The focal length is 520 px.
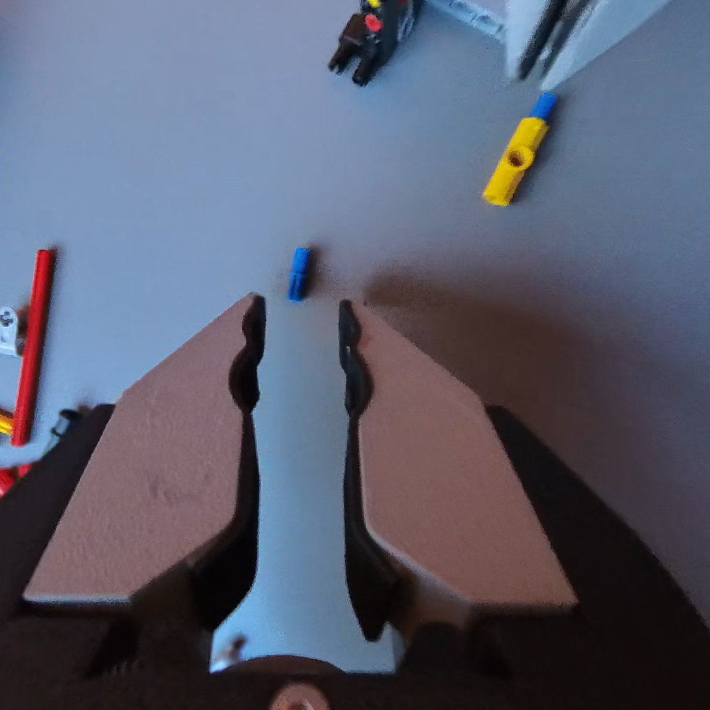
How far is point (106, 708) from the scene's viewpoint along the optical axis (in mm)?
48

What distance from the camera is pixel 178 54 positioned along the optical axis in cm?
16.0

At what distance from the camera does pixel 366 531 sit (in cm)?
7.3

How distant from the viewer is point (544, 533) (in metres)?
0.075

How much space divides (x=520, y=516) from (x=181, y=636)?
48 millimetres

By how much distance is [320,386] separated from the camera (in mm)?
161

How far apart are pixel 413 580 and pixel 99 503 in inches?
1.78

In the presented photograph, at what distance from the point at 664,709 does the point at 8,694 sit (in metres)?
0.068

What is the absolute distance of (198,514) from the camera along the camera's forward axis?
0.073m

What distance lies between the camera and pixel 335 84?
16.0 cm

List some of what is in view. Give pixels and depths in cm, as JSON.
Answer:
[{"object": "short blue plastic pin", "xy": [299, 274], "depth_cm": 15.5}]

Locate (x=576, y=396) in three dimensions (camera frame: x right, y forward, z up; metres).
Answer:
(0.062, 0.160, -0.012)

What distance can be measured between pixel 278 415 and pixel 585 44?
11.7cm

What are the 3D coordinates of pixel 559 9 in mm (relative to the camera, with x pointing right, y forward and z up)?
(36, 99, 62)

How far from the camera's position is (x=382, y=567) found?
0.070m
